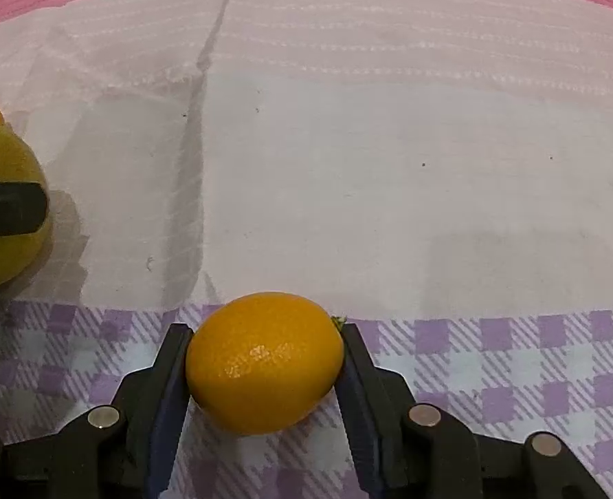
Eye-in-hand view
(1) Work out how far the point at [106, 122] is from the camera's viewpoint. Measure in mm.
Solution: 194 millimetres.
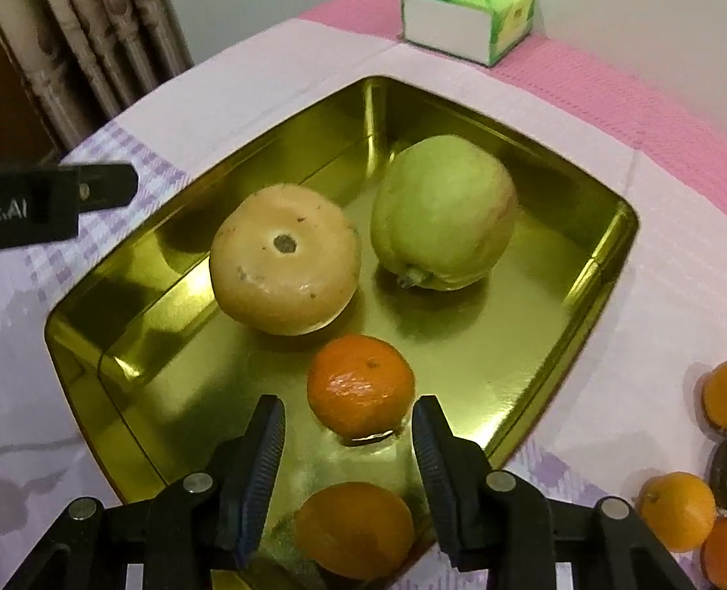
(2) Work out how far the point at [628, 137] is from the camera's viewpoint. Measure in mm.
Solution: 256 millimetres.
